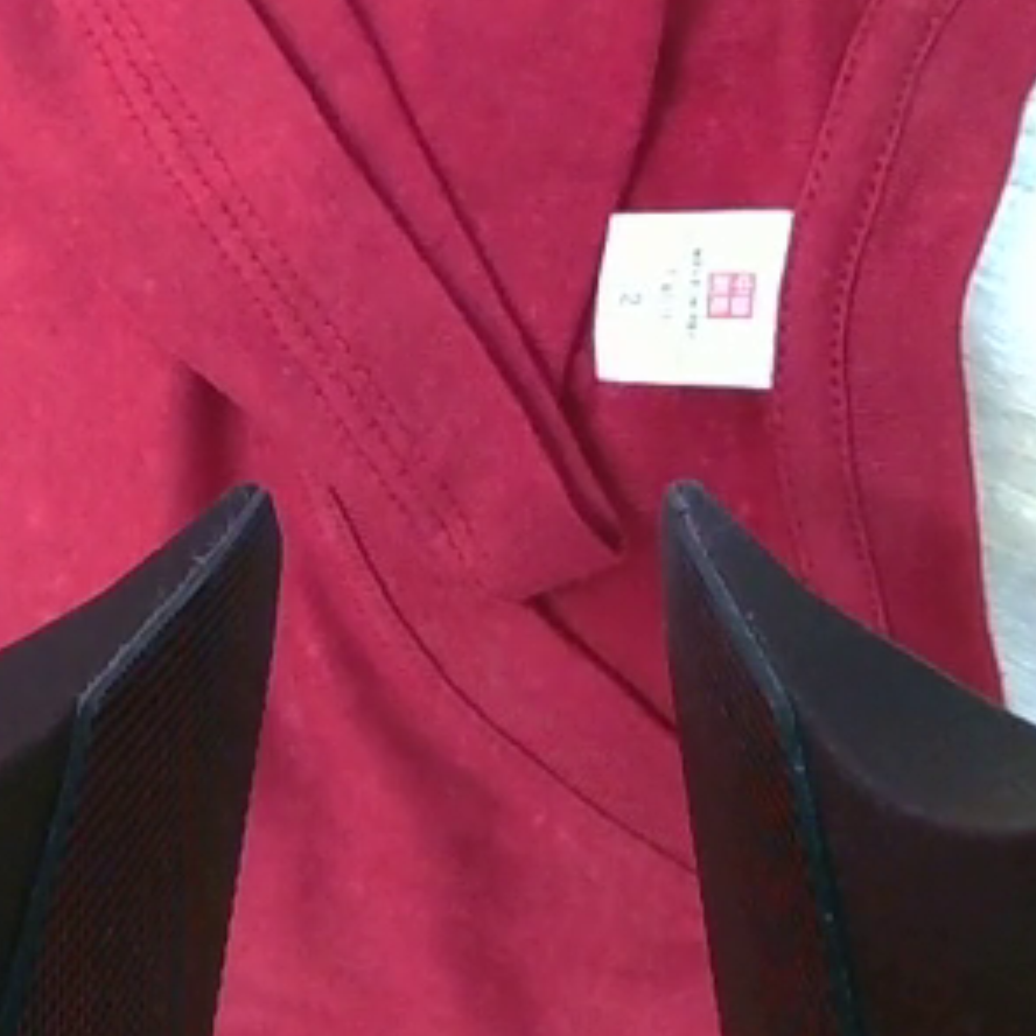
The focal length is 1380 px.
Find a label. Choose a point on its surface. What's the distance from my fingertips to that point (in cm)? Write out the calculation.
Where the fingertips would meet: pixel (460, 515), depth ≈ 14.9 cm
Label: pixel (691, 281), depth ≈ 19.7 cm
Forward = object depth − fingertip depth = 19.7 − 14.9 = 4.8 cm
Right of the fingertips ≈ 3.1 cm
Down from the fingertips ≈ -2.7 cm
Total distance = √(forward² + right² + down²) = √(4.8² + 3.1² + (-2.7)²) = 6.3 cm
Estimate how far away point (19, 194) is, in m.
0.228
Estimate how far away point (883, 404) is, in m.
0.195
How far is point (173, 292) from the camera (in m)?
0.221
